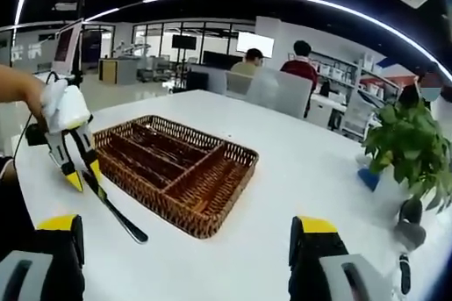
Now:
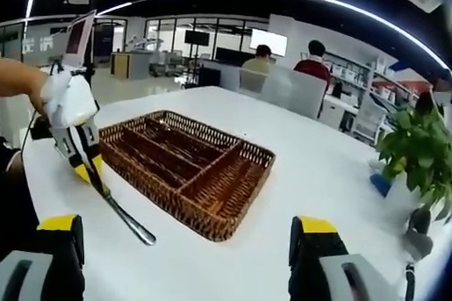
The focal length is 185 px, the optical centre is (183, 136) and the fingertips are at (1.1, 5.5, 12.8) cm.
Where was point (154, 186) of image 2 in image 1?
[140, 187]
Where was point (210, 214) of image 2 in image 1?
[193, 212]
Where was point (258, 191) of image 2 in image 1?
[242, 189]
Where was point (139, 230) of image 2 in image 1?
[132, 229]
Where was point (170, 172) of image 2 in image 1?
[156, 174]
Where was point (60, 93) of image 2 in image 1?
[57, 97]
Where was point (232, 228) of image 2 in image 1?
[215, 225]
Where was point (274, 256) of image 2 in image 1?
[260, 252]
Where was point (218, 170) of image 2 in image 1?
[203, 171]
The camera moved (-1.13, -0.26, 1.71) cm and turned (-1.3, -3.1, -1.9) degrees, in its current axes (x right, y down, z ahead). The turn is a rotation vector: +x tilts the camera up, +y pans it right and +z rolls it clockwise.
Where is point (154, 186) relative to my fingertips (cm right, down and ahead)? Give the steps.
Match in image 1: (140, 187)
Lens distortion: small
Without the rotation = (140, 187) rotated by (1.3, 3.1, 1.9) degrees = (149, 181)
Shift in x = 149 - 154 = -5 px, too small to triangulate
Estimated depth ≈ 28.6 cm
Right of the camera ≈ -4.8 cm
Down from the camera ≈ 8.0 cm
Offset = (right, down, depth) - fingertips = (-4.8, 8.0, 28.6) - (1.1, 5.5, 12.8) = (-5.9, 2.5, 15.8) cm
Between the fingers? no
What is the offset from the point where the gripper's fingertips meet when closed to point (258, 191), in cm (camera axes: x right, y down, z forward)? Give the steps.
Match in image 1: (242, 189)
Lens distortion: small
Without the rotation = (242, 189) rotated by (1.3, 3.1, 1.9) degrees = (251, 188)
Shift in x = 251 - 258 = -7 px, too small to triangulate
Estimated depth ≈ 29.8 cm
Right of the camera ≈ 13.1 cm
Down from the camera ≈ 9.8 cm
Offset = (right, down, depth) - fingertips = (13.1, 9.8, 29.8) - (1.1, 5.5, 12.8) = (12.0, 4.3, 17.0) cm
Between the fingers? no
